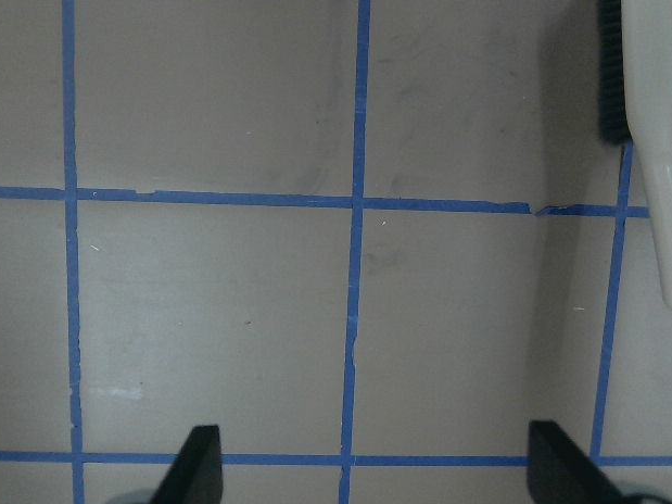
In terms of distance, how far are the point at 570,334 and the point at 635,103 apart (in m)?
0.207

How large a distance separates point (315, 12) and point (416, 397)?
34.9 centimetres

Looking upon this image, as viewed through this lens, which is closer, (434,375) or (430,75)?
(430,75)

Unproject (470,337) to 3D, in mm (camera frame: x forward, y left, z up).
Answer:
(459, -123, -78)

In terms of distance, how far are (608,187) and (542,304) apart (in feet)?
0.394

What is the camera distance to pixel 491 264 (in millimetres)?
451

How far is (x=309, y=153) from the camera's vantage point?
1.416ft

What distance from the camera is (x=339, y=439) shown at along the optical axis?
468mm

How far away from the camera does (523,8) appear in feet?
1.387

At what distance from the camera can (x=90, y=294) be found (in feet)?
1.443

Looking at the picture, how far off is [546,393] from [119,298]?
399 mm

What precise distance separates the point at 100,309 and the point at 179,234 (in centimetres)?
9.7

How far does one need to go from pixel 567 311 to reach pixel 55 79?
0.488m

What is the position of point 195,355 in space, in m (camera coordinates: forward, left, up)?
(0.451, 0.126, -0.093)

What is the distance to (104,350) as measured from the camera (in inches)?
17.61

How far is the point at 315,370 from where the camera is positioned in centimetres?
45.8

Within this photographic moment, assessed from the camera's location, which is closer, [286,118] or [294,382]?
[286,118]

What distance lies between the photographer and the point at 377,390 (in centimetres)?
46.3

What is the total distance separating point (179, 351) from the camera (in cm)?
45.0

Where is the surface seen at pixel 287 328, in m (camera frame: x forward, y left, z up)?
(0.451, 0.044, -0.069)

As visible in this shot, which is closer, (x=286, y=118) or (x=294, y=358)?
(x=286, y=118)
